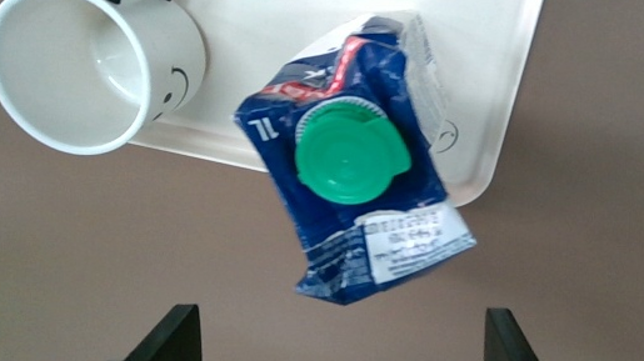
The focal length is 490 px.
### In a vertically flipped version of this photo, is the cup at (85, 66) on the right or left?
left

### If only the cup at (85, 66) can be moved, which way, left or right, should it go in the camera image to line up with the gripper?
right

